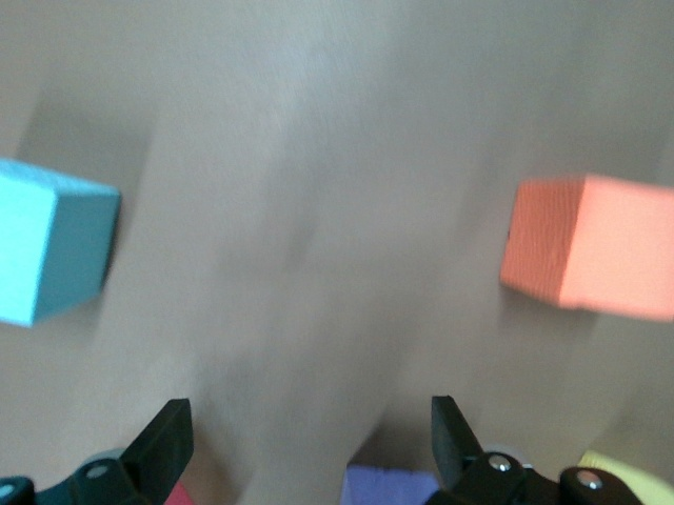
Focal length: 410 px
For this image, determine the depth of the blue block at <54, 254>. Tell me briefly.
Measured from the camera, the blue block at <54, 254> is 18.2 cm away.
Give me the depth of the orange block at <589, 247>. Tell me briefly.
The camera sees the orange block at <589, 247> at a depth of 18.8 cm.
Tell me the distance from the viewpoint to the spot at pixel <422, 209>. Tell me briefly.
The range from the camera to the spot at pixel <422, 209> is 23.9 cm.
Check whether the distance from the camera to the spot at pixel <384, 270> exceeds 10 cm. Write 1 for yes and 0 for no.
1
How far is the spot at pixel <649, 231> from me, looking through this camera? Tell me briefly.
From where the picture was taken, the spot at pixel <649, 231> is about 18.9 cm away.
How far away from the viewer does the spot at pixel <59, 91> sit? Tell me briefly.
Measured from the camera, the spot at pixel <59, 91> is 21.6 cm away.
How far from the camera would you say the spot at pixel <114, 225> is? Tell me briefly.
From the lens, the spot at pixel <114, 225> is about 22.8 cm away.
